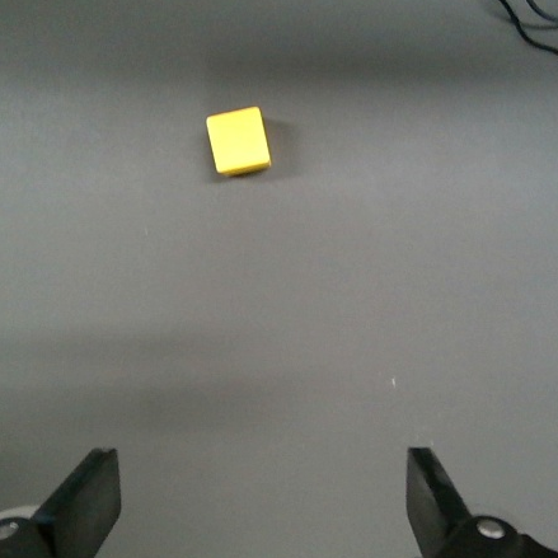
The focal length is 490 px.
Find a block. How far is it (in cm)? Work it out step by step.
Position in the image: (238, 141)
Endpoints: (209, 148), (267, 136)
Size in pixels = √((267 − 209)² + (148 − 136)²) = 59 px
True size ≈ 5.4 cm
Depth = focal length × true size / size in pixels = 490 × 5.4 / 59 = 44.8 cm
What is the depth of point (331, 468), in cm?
55.4
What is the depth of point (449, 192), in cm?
50.6
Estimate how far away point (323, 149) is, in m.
0.500
